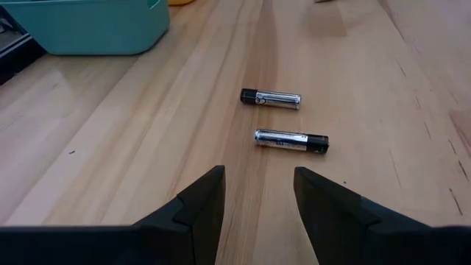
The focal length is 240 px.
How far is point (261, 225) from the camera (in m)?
0.116
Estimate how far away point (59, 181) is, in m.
0.149
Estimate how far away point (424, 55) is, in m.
0.197
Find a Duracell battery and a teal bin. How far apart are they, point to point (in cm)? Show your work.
Duracell battery: pixel (311, 143), depth ~ 13.7 cm
Teal bin: pixel (76, 26), depth ~ 22.9 cm
Difference across the image ~ 22.7 cm
Depth difference = 22.9 - 13.7 = 9.2 cm
Distance = sqrt(difference across the image**2 + depth difference**2) = sqrt(22.7**2 + 9.2**2) = 24.5 cm
